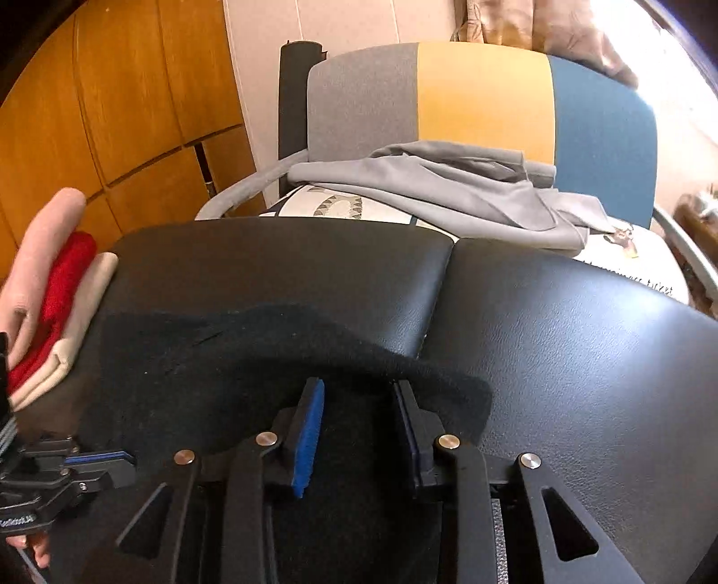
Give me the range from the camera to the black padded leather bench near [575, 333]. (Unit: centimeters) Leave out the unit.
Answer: 16.3
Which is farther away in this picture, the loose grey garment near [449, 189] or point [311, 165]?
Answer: point [311, 165]
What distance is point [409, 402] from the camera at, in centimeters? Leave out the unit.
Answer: 9.5
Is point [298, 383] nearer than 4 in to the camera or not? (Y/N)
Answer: N
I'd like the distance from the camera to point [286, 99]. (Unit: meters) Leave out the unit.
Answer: 0.753
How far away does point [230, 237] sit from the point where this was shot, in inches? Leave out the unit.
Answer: 13.3
